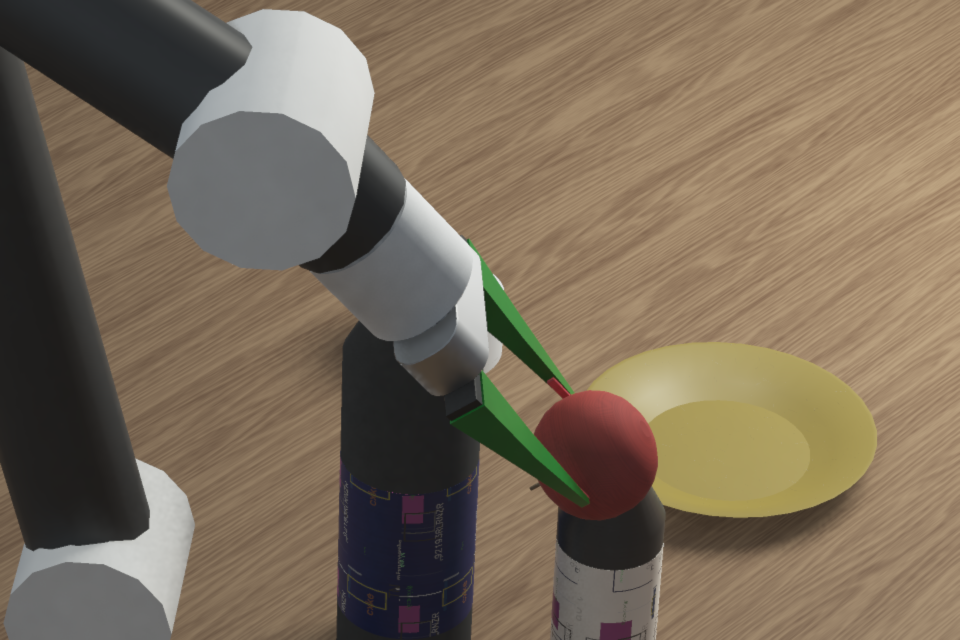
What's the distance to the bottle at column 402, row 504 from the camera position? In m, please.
2.44 m.

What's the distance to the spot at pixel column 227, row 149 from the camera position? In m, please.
2.03 m.

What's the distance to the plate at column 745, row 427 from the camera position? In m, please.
2.77 m.

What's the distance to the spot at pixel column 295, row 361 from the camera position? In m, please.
2.82 m.

